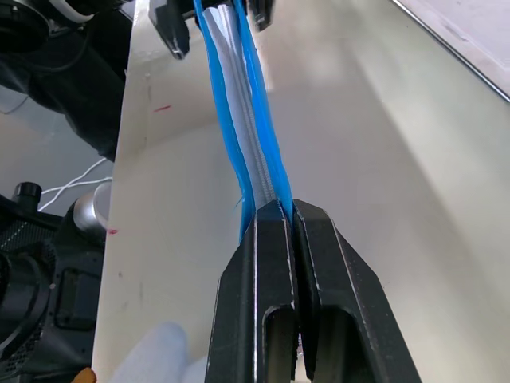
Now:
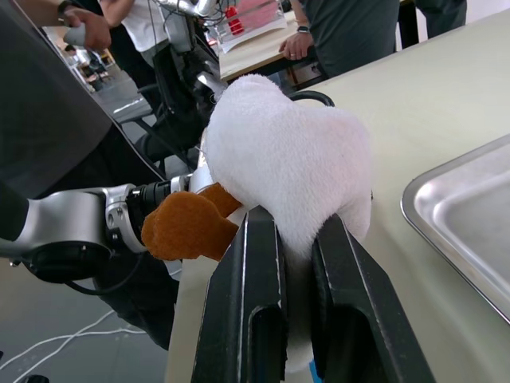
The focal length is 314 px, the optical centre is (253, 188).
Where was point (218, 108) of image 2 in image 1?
out of view
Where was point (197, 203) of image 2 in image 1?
moved
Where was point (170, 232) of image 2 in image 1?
moved
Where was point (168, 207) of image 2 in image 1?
moved
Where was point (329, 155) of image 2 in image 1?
out of view
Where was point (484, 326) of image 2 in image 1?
[384, 24]
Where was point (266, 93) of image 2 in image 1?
out of view
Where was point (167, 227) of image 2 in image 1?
moved
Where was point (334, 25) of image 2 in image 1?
out of view
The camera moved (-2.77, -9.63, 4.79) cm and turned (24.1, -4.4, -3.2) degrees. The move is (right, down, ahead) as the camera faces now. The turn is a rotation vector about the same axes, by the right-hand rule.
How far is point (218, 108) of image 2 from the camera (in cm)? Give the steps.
Same point in image 1: out of view, so can't triangulate
Depth ≈ 11.3 cm
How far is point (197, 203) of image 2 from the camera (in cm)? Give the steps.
Same point in image 1: it moved, so can't triangulate
Depth ≈ 8.6 cm
